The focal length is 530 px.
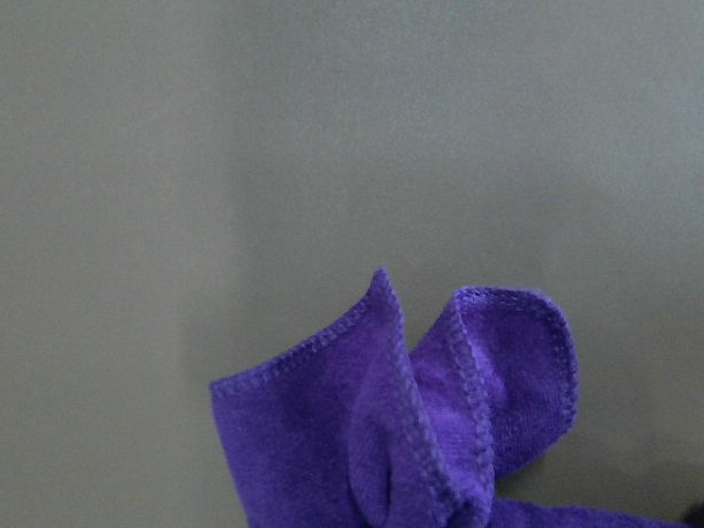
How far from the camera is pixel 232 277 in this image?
19.7cm

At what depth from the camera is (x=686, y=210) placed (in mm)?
188

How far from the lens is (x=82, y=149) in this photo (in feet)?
0.658

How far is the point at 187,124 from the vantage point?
198 mm

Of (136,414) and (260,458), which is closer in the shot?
(260,458)

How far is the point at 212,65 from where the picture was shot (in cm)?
19.8

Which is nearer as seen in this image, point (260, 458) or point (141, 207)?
point (260, 458)

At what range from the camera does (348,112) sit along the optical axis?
0.639 ft

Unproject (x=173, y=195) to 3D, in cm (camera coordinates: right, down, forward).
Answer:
(-6.6, -2.5, 19.9)

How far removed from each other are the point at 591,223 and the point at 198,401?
157 millimetres

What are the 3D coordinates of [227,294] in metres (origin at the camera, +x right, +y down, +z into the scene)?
(-0.046, 0.011, 0.197)

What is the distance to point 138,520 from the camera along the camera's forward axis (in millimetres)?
200

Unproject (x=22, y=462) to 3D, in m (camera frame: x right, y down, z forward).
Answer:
(-0.124, 0.075, 0.202)

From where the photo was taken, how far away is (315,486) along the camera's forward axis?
0.170 meters

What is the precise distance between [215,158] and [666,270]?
0.550 feet

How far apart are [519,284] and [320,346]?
0.244 feet

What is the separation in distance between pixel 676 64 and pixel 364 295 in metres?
0.138

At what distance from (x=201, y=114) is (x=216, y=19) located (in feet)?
0.117

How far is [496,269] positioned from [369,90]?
79 mm

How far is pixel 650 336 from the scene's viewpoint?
18.9 centimetres
